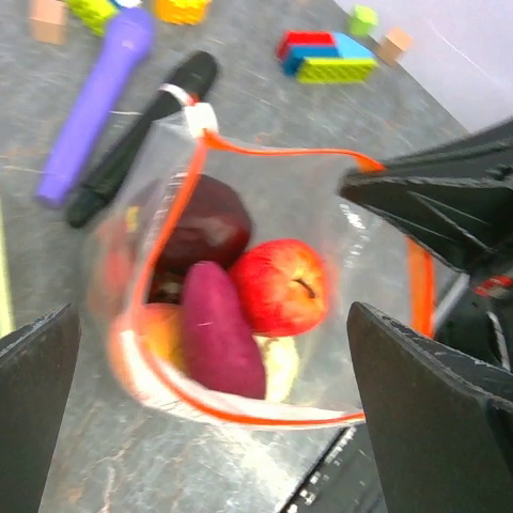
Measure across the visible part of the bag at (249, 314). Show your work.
Actual span ~ 15.6 cm
Edges: (214, 422), (303, 150)
Apparent span = sqrt((303 - 214)**2 + (422 - 150)**2) = 286 px
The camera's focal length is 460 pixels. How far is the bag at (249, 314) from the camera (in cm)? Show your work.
Distance from the camera = focal length * actual span / apparent span = 460 * 15.6 / 286 = 25.1 cm
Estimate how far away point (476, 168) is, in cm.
20.8
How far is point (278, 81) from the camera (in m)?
0.552
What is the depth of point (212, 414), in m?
0.231
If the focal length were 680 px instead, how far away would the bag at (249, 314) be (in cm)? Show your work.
Distance from the camera = focal length * actual span / apparent span = 680 * 15.6 / 286 = 37.1 cm
